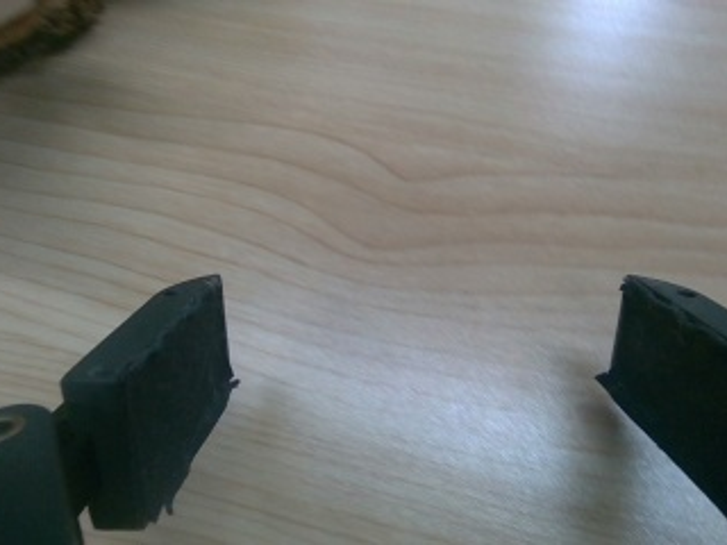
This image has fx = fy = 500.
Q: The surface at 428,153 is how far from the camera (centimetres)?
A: 14.7
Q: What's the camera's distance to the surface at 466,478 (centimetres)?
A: 9.9
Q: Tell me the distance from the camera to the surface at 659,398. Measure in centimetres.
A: 7.7
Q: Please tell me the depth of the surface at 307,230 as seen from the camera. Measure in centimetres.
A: 13.6
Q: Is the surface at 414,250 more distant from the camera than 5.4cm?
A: yes
